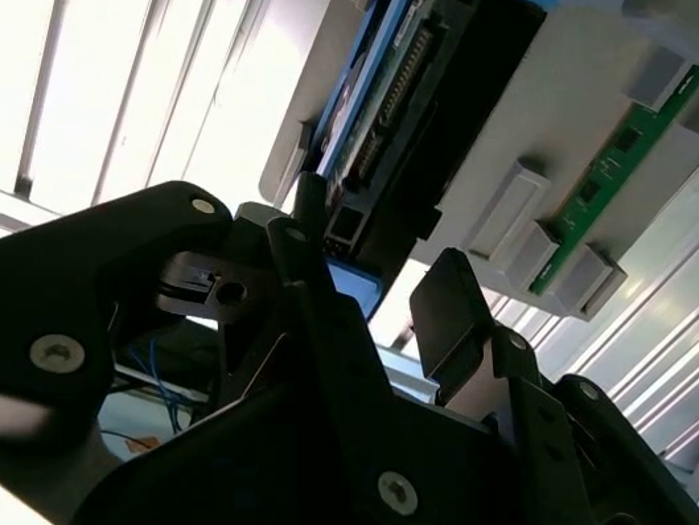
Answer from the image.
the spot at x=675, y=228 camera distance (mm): 302
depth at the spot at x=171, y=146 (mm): 270
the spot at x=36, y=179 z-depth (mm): 277
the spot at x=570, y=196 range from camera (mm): 279
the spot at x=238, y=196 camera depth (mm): 285
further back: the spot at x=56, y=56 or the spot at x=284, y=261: spot at x=56, y=56
